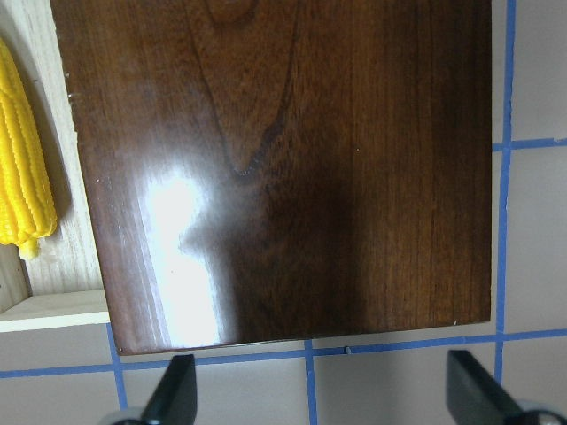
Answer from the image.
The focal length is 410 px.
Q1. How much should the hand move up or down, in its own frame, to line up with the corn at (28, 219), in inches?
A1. up 1.0 in

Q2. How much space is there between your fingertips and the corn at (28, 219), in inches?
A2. 13.9 in

